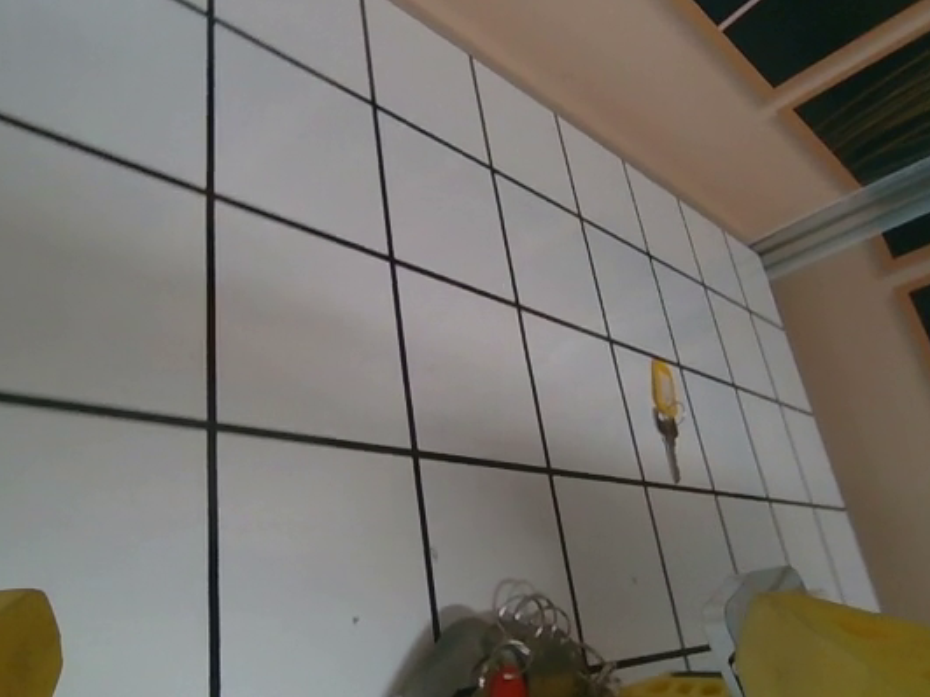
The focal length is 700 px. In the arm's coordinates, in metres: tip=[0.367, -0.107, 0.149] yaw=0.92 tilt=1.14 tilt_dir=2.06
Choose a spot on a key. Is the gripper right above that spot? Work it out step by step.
Key: at (666, 424)
Going straight down, the gripper lands at: (47, 689)
Error right in the picture ≈ 0.369 m
Error up in the picture ≈ 0.188 m
Picture right, in the arm's axes = (cos(yaw), sin(yaw)) = (cos(0.92), sin(0.92)) = (0.606, 0.796)
Picture up, in the arm's axes = (-sin(yaw), cos(yaw)) = (-0.796, 0.606)
Move = error right × picture right + error up × picture up = 0.369 × (0.606, 0.796) + 0.188 × (-0.796, 0.606) = (0.074, 0.408) m
Target = tip + move = (0.367, -0.107) + (0.074, 0.408) = (0.441, 0.301) m
Distance to move = √(0.074² + 0.408²) = 0.415 m
Lined up (within 0.02 m)? 0.415 ≥ 0.02, so no
